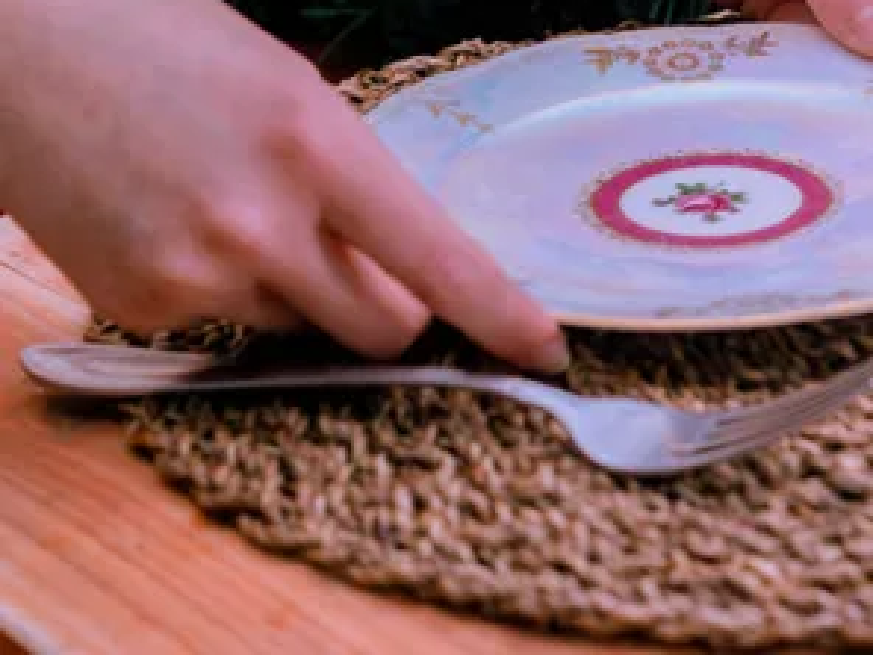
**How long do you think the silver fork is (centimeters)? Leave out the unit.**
19.2

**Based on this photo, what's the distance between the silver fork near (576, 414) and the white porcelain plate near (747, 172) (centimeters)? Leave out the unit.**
12.2

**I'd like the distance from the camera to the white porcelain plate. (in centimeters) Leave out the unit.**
83.1

